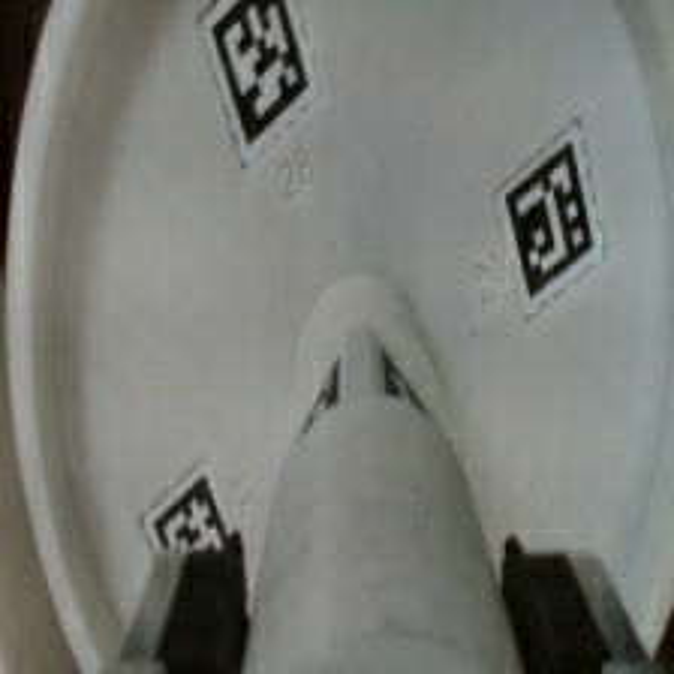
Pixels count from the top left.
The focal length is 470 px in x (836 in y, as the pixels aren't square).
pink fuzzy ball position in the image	no pink fuzzy ball visible
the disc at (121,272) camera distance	14 centimetres
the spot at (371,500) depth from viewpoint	7 centimetres
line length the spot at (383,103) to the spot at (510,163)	4 centimetres
